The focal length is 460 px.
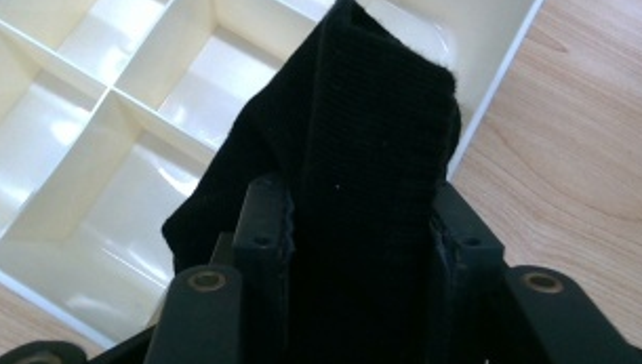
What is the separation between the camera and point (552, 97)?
23.5 cm

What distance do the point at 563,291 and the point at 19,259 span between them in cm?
15.4

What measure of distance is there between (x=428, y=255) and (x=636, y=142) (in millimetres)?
211

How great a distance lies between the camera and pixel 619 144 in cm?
23.4

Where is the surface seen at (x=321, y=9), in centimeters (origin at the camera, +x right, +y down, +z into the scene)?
(0.0, -8.7, 22.9)

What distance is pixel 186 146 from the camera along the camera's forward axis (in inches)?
7.23

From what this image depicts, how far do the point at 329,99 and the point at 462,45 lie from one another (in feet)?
0.563

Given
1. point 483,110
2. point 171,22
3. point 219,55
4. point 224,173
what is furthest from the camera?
point 219,55

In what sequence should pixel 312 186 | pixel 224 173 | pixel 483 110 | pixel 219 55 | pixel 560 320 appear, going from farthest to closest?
pixel 219 55
pixel 483 110
pixel 224 173
pixel 312 186
pixel 560 320

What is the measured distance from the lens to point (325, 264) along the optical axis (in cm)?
8.4

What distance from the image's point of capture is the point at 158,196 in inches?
7.99

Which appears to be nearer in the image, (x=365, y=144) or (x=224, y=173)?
(x=365, y=144)

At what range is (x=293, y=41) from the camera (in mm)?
199

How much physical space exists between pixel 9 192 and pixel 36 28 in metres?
0.073

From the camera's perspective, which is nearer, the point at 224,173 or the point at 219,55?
the point at 224,173

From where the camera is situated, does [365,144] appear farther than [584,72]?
No

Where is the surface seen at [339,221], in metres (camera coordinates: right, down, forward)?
(0.003, 0.007, 0.081)

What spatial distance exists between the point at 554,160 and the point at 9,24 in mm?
250

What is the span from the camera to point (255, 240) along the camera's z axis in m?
0.075

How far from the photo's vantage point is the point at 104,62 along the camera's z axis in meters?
0.212

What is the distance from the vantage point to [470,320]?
2.92 inches

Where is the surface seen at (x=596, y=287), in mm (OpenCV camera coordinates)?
(129, 49, 218)
